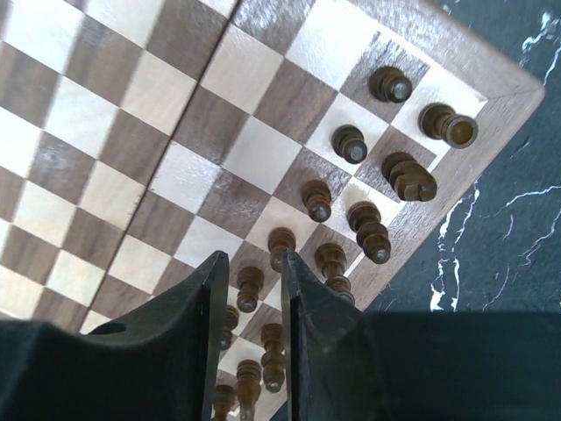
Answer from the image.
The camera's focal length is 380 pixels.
Depth estimate for the surface at 97,258, please. Give it in centimeters. No need to be exact. Format: JSON
Answer:
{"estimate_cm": 22}
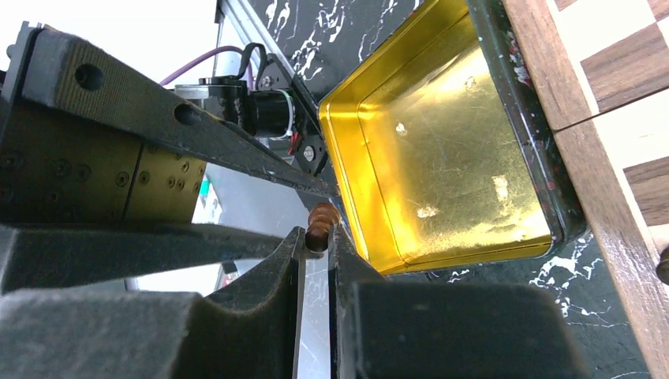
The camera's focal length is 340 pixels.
Depth estimate for the surface at 209,110, please. Give it in centimeters. No need to be exact. Format: JSON
Answer:
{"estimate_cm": 37}
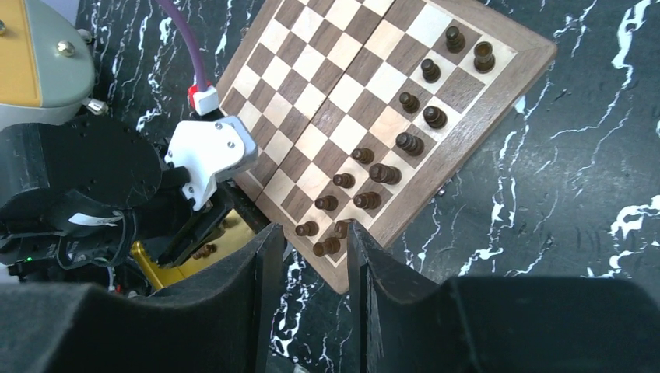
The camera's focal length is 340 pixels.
Depth estimate for the surface at 608,350, please. Give it in centimeters. No need to be exact. Format: JSON
Answer:
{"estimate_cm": 3}
